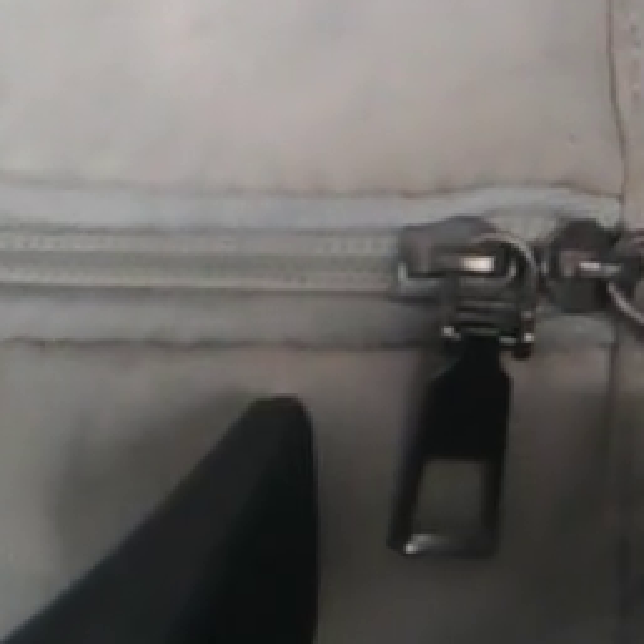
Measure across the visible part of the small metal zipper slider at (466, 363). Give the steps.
True size ~ 3.2 cm
Opposite edges: (458, 554), (473, 219)
Size in the image = sqrt((473 - 458)**2 + (554 - 219)**2) = 335 px
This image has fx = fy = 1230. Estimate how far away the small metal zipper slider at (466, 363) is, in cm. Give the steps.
Distance from the camera = focal length * true size / size in the image = 1230 * 3.2 / 335 = 11.7 cm
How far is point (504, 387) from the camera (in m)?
0.122
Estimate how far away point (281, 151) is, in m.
0.127
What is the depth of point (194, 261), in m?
0.120
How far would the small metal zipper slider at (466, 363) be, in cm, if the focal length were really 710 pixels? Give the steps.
Distance from the camera = focal length * true size / size in the image = 710 * 3.2 / 335 = 6.8 cm
